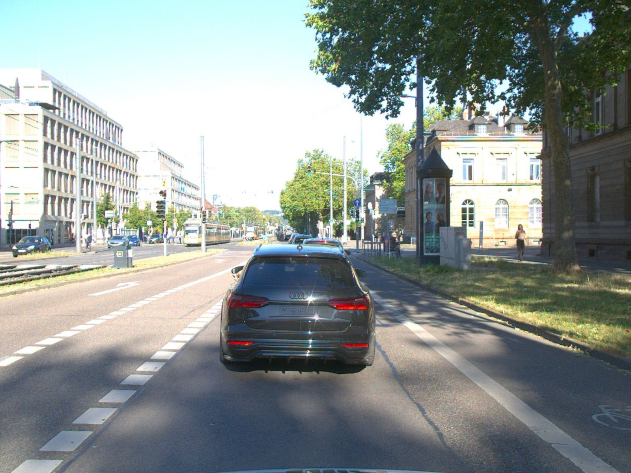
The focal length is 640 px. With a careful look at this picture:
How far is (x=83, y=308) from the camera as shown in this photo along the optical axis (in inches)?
517

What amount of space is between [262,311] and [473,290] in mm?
10943

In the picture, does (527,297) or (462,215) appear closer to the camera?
(527,297)

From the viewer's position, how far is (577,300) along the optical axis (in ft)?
43.9

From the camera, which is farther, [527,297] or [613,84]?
[613,84]

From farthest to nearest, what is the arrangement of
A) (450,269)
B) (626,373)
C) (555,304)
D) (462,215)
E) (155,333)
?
(462,215) > (450,269) > (555,304) > (155,333) > (626,373)

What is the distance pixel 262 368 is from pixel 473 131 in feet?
198

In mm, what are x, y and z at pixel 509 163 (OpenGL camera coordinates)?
(19276, 6951, -63676)

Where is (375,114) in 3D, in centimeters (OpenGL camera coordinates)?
(214, 417, -2277)

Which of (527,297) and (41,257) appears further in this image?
(41,257)

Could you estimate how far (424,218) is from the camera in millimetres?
29723

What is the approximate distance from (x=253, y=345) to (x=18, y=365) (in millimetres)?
2899

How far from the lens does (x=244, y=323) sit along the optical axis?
6893mm

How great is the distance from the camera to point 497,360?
8.22m

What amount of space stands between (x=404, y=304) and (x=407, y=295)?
7.13 feet

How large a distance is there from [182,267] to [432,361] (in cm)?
2215

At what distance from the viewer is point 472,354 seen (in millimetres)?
8595

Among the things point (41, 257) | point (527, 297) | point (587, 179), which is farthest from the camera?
point (41, 257)

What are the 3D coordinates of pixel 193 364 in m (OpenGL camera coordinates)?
(-1.50, -1.49, -7.77)

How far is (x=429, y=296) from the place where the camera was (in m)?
17.4

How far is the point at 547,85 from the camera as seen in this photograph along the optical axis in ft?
66.8

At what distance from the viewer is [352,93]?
2206 centimetres

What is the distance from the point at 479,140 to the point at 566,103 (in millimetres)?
41897
